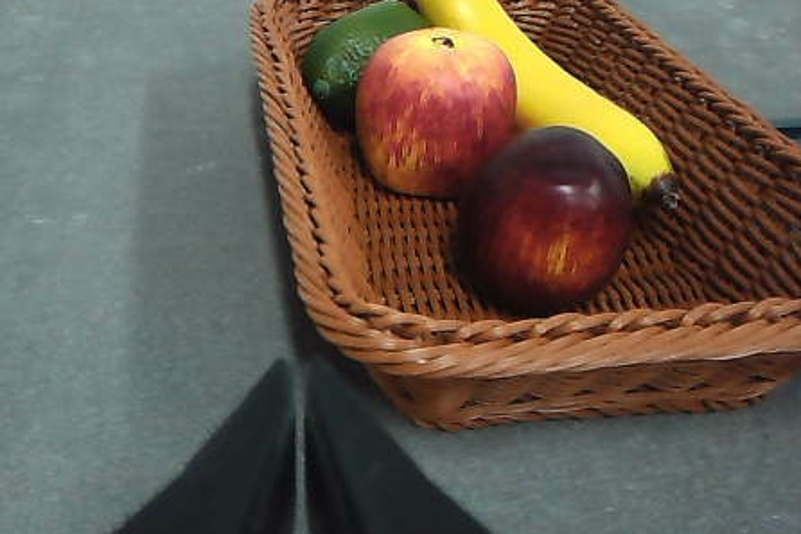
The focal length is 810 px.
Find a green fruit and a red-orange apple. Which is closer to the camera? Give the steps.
Green fruit: at (342, 49), depth ≈ 39.8 cm
Red-orange apple: at (437, 87), depth ≈ 33.1 cm
Comparison: 33.1 < 39.8
Closer to the camera: red-orange apple
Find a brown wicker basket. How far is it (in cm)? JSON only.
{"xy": [737, 288], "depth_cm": 30.5}
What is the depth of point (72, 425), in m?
0.268
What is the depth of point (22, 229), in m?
0.360
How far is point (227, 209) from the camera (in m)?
0.376
